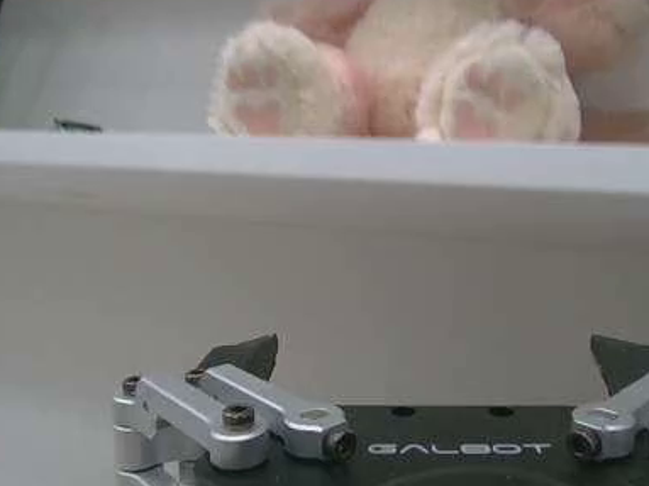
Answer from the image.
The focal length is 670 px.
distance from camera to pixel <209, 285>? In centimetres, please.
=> 59.5cm
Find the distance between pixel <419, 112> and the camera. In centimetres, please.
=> 30.1cm
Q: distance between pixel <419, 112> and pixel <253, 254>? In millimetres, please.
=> 302mm
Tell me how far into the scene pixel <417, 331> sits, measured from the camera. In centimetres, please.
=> 50.3cm
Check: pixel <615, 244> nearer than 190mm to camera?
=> no
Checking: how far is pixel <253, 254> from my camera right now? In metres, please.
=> 0.576m
